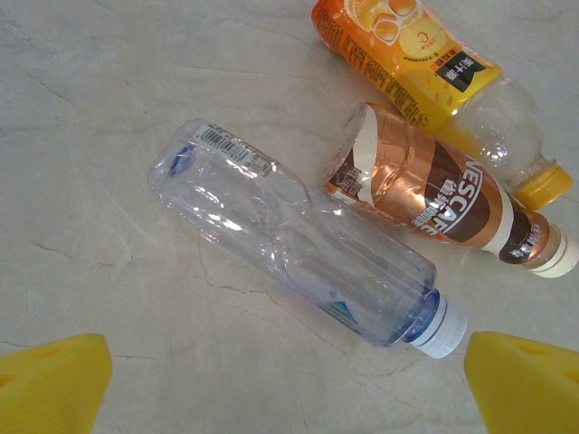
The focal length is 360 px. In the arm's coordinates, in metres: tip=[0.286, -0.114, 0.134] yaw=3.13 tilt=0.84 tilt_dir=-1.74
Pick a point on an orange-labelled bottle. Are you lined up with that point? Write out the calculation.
Orange-labelled bottle: pixel (416, 63)
Spot straight below the gripper: (250, 354)
Offset right in the image ≈ 0.094 m
Offset up in the image ≈ 0.169 m
Image right, in the arm's axes = (cos(yaw), sin(yaw)) = (cos(3.13), sin(3.13)) = (-1.000, 0.012)
Image up, in the arm's axes = (-sin(yaw), cos(yaw)) = (-0.012, -1.000)
Move = offset right · image right + offset up · image up = 0.094 · (-1.000, 0.012) + 0.169 · (-0.012, -1.000) = (-0.096, -0.168) m
Goal = tip + move = (0.286, -0.114) + (-0.096, -0.168) = (0.190, -0.282) m
Length of the move = √((-0.096)² + (-0.168)²) = 0.193 m
Lined up (within 0.02 m)? 0.193 ≥ 0.02, so no
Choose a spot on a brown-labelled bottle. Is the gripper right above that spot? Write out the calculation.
Brown-labelled bottle: pixel (435, 194)
Spot straight below the gripper: (250, 354)
Offset right in the image ≈ 0.091 m
Offset up in the image ≈ 0.078 m
Image right, in the arm's axes = (cos(yaw), sin(yaw)) = (cos(3.13), sin(3.13)) = (-1.000, 0.012)
Image up, in the arm's axes = (-sin(yaw), cos(yaw)) = (-0.012, -1.000)
Move = offset right · image right + offset up · image up = 0.091 · (-1.000, 0.012) + 0.078 · (-0.012, -1.000) = (-0.092, -0.077) m
Goal = tip + move = (0.286, -0.114) + (-0.092, -0.077) = (0.194, -0.191) m
Length of the move = √((-0.092)² + (-0.077)²) = 0.120 m
Lined up (within 0.02 m)? 0.120 ≥ 0.02, so no
